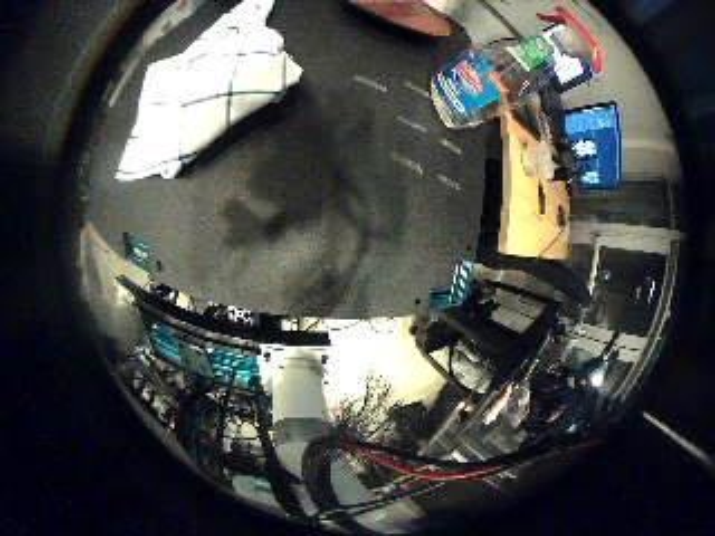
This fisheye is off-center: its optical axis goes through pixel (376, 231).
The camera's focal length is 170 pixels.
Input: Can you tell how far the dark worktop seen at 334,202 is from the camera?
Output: roughly 18 cm
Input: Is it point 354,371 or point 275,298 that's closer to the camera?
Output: point 275,298
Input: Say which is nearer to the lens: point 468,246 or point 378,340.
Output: point 468,246
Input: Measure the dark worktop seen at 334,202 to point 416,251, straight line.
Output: roughly 13 cm
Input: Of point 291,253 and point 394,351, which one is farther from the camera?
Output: point 394,351
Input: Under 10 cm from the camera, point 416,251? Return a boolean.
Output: false
